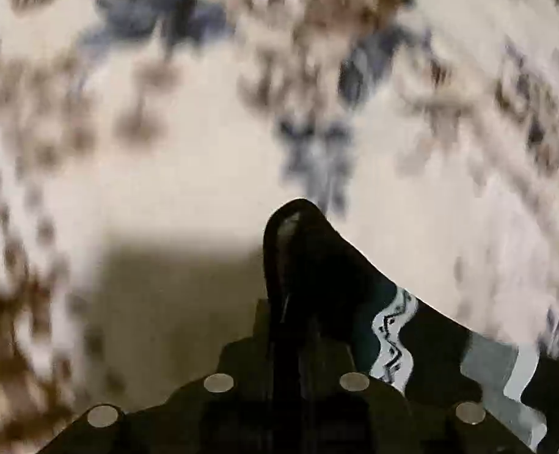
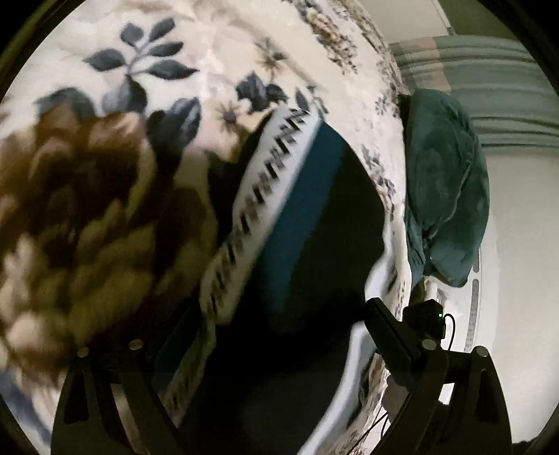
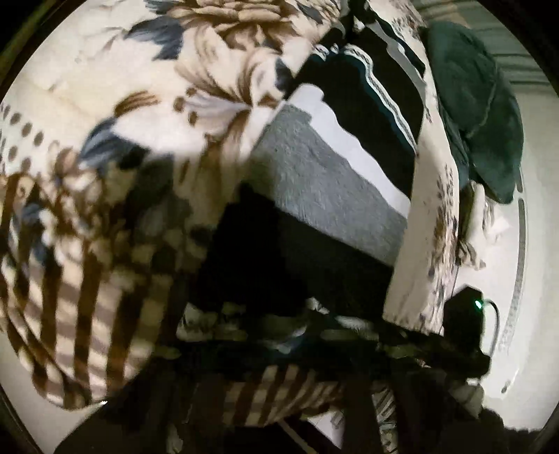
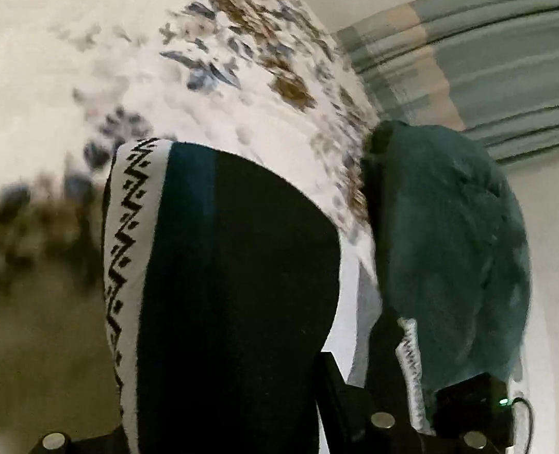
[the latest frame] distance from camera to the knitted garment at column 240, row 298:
9.4 cm
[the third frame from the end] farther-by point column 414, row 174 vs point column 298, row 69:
32.9 cm
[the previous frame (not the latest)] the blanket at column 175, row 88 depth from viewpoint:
10.4 cm
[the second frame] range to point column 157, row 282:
8.7 cm
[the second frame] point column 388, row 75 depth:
51.0 cm
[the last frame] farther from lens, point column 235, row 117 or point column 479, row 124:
Point column 479, row 124
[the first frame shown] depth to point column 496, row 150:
25.3 cm
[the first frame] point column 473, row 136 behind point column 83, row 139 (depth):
8.7 cm
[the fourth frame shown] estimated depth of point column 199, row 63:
30.3 cm
